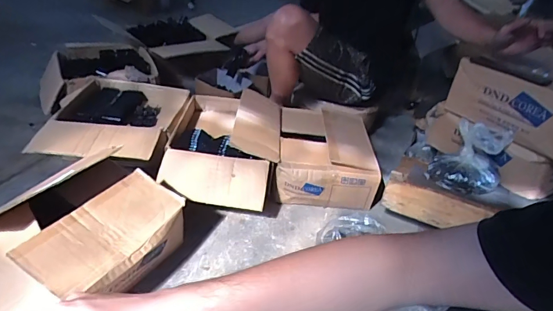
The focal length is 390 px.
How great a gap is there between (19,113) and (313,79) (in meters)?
1.045

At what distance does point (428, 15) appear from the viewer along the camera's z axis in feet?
6.019

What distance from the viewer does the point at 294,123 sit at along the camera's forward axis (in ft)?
4.082

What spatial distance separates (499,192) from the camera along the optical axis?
95.3 cm

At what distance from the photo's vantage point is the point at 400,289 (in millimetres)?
365

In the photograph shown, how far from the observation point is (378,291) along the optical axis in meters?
0.367

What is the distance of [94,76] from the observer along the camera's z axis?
4.528 ft

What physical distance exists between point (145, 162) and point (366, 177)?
581 mm

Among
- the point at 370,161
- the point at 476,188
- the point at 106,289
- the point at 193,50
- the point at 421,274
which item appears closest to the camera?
the point at 421,274

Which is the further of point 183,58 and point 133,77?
point 183,58

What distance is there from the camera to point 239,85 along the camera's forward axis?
64.28 inches

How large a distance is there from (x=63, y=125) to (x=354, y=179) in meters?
0.791

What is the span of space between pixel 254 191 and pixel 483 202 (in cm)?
55.6

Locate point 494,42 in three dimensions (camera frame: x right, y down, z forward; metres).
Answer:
(0.577, -0.299, 1.032)

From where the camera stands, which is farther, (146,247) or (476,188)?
(476,188)

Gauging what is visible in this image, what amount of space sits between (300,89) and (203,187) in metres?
0.629

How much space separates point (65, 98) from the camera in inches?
52.37

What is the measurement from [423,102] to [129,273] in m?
1.317

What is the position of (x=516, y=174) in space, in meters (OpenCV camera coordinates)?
(0.601, 0.047, 0.974)

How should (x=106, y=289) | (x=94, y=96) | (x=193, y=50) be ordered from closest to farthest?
(x=106, y=289) < (x=94, y=96) < (x=193, y=50)

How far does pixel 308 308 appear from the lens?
0.358 m

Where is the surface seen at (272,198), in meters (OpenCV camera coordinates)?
(-0.012, 0.118, 1.077)

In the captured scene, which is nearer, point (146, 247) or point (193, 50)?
point (146, 247)
